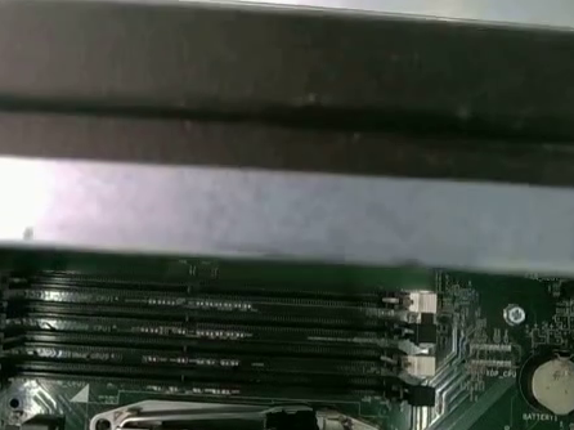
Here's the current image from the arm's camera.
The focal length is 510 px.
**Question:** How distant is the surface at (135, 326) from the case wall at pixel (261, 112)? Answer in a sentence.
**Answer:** A string stretched from the case wall at pixel (261, 112) to the surface at (135, 326) would measure 15.6 cm.

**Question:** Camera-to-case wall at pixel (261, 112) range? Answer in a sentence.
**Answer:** The range from the camera to the case wall at pixel (261, 112) is 3.7 cm.

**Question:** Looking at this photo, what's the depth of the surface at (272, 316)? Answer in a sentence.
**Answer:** In this image, the depth of the surface at (272, 316) is roughly 18.1 cm.

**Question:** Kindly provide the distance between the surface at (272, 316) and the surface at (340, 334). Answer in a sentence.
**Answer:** The distance separating the surface at (272, 316) and the surface at (340, 334) is roughly 2.5 cm.

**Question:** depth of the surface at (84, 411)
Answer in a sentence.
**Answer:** The camera depth at the surface at (84, 411) is 17.2 cm.

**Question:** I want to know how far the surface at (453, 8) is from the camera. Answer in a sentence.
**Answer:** The image puts the surface at (453, 8) at a depth of 22.9 cm.

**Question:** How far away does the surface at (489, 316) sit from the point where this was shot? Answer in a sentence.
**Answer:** From where the picture was taken, the surface at (489, 316) is about 19.0 cm away.

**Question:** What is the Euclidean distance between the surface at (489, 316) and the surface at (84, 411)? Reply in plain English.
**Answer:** Straight-line distance, the surface at (489, 316) to the surface at (84, 411): 15.0 cm.

